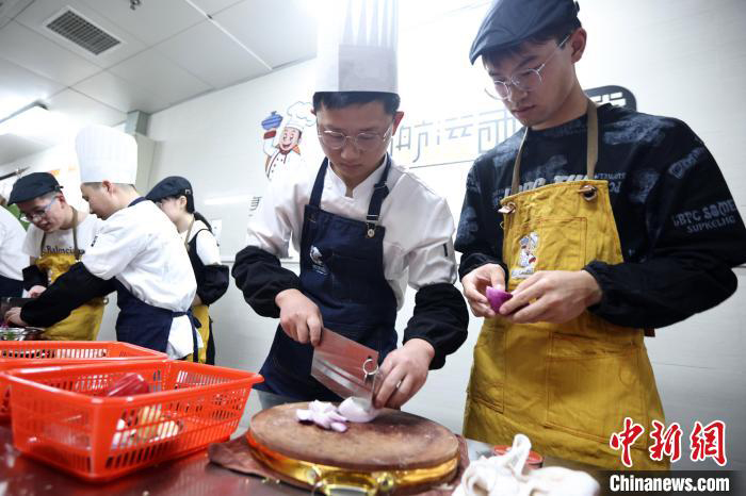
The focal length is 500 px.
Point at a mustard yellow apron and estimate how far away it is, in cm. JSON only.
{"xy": [569, 353], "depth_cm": 95.2}
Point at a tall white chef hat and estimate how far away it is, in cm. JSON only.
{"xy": [106, 155], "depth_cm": 194.4}
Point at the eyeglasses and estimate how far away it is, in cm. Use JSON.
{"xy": [523, 78], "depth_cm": 105.9}
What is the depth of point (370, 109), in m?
1.062
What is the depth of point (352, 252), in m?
1.145
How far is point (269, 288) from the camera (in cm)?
106.0
